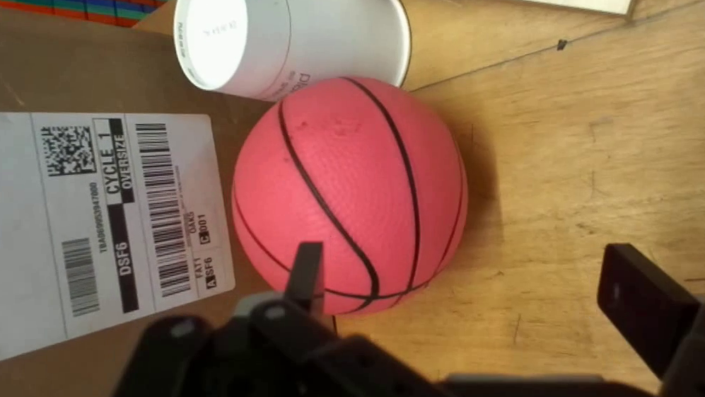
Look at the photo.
Point <440, 204> and the ball at <349, 171>: distance in mm? Leave out the unit. 44
Please tell me whether point <105, 158> or the ball at <349, 171> is farther from the camera. point <105, 158>
Please compute the straight-line distance between point <588, 335> and point <644, 89>. [mm] Leave out the unit. 121
How far from the camera would you say point <49, 83> is in mm? Leave out the unit. 239
Estimate the camera's range to point <588, 335>. [mm] Leave out the unit. 256
Compute the depth of point <440, 204> in camera coordinates. [mm] Leave out the unit. 225
